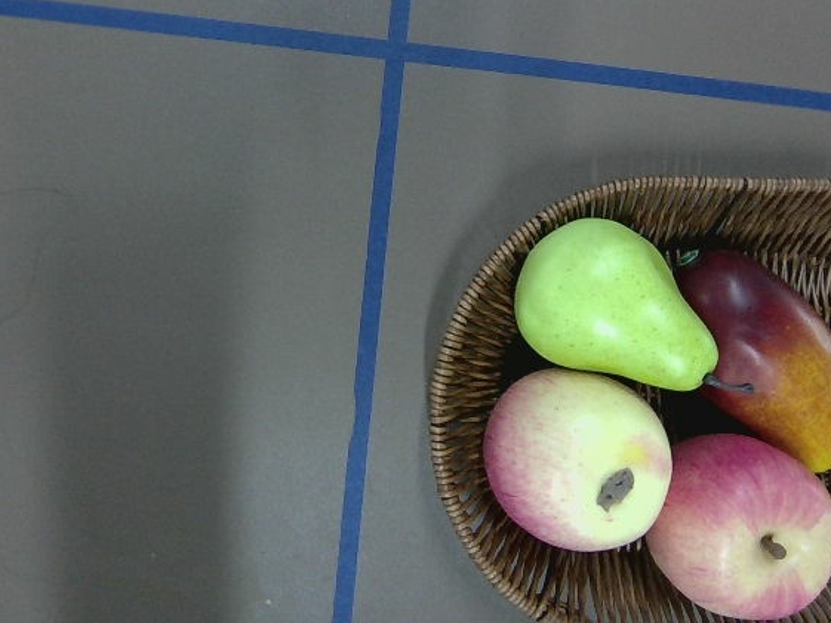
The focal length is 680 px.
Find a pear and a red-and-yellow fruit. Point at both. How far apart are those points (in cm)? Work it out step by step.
Pear: pixel (609, 302), depth ≈ 29.9 cm
Red-and-yellow fruit: pixel (775, 357), depth ≈ 30.8 cm
Gap in the image plane ≈ 8.2 cm
Depth gap = 30.8 - 29.9 = 0.9 cm
Total distance = sqrt(gap in the image plane^2 + depth gap^2) = sqrt(8.2^2 + 0.9^2) = 8.2 cm
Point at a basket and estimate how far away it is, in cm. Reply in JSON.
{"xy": [471, 357], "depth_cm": 34.0}
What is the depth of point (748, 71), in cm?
37.5
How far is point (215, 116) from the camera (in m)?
0.35
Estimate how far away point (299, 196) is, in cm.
35.4
